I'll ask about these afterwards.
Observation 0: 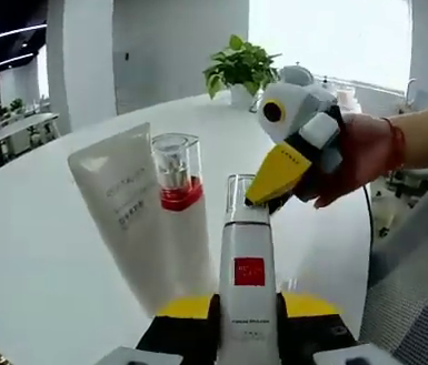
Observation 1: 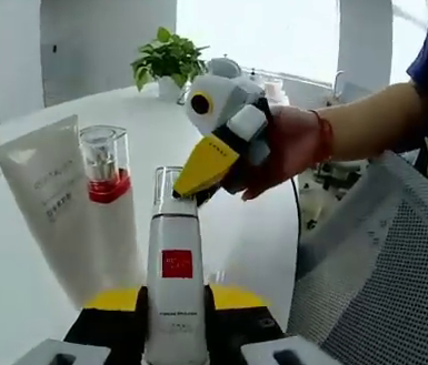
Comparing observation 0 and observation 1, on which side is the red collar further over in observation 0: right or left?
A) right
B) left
A
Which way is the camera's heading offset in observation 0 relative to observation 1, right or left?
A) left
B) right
A
